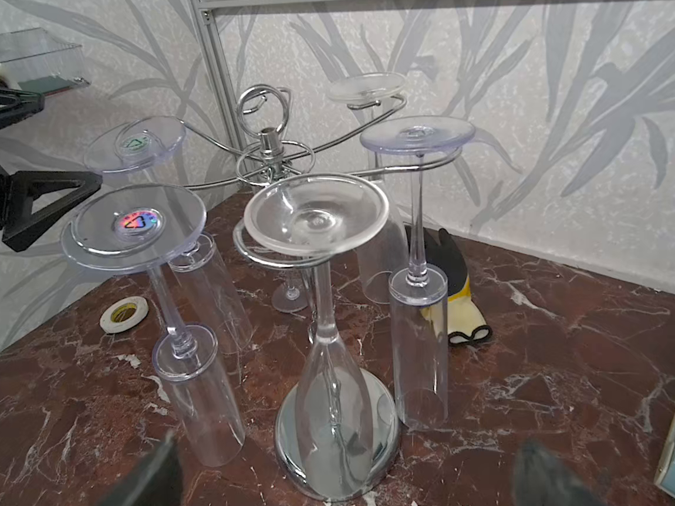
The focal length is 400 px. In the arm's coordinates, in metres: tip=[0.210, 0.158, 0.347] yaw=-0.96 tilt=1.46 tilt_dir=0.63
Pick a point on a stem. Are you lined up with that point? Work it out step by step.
Stem: at (183, 341)
Spot straight below the gripper: below the picture
Error right in the picture ≈ -0.126 m
Error up in the picture ≈ 0.142 m
Picture right, in the arm's axes = (cos(yaw), sin(yaw)) = (cos(-0.96), sin(-0.96)) = (0.574, -0.819)
Picture up, in the arm's axes = (-sin(yaw), cos(yaw)) = (0.819, 0.574)
Move = error right × picture right + error up × picture up = -0.126 × (0.574, -0.819) + 0.142 × (0.819, 0.574) = (0.044, 0.185) m
Goal = tip + move = (0.210, 0.158) + (0.044, 0.185) = (0.254, 0.343) m
Distance to move = √(0.044² + 0.185²) = 0.190 m
Lined up (within 0.02 m)? 0.190 ≥ 0.02, so no
